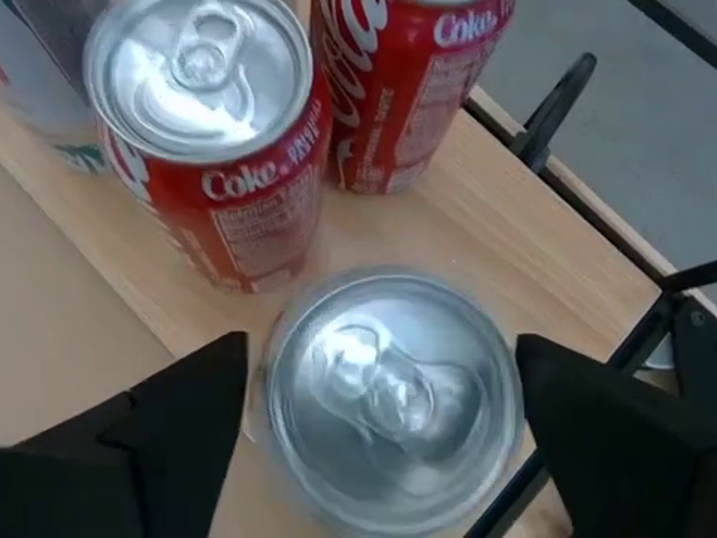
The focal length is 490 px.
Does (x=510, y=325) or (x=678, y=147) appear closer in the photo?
(x=510, y=325)

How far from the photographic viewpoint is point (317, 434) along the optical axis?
4.15 inches

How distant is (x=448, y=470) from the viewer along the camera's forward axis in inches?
4.13

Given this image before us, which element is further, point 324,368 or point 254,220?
point 254,220

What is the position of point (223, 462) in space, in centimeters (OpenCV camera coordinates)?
(-2.5, 3.6, 9.0)

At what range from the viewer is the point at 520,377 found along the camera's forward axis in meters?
0.11

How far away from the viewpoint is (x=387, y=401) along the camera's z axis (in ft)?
0.35

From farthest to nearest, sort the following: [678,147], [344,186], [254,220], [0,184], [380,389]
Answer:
[678,147]
[0,184]
[344,186]
[254,220]
[380,389]

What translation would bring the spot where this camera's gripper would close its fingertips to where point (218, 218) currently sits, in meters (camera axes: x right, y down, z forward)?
(-0.043, -0.032, 0.017)

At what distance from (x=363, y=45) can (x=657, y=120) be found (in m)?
1.40

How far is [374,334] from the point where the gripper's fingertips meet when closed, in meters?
0.005

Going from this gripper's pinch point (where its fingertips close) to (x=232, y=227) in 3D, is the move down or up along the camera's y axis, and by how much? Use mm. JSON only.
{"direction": "up", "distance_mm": 30}

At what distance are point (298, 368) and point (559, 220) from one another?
7.59 inches

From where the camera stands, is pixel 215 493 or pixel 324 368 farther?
pixel 324 368

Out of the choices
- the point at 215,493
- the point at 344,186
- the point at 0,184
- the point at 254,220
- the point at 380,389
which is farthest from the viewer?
the point at 0,184

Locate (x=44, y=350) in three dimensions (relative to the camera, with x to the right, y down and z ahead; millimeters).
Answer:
(-168, 44, 250)

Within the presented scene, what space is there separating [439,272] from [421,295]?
0.13 metres

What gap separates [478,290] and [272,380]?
0.500 ft

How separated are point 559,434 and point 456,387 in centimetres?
2.4

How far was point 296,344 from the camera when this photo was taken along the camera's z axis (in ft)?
0.36

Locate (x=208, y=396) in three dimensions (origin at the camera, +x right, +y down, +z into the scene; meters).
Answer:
(-0.025, 0.021, 0.080)

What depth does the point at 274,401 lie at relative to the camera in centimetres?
10.7

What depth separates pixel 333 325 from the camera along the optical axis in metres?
0.11

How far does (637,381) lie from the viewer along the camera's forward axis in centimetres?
8.3

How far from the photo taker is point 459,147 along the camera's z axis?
0.845 ft

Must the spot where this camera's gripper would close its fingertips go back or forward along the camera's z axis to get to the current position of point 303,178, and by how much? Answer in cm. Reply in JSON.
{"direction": "forward", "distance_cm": 2.2}

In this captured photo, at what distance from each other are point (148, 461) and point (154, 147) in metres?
0.07
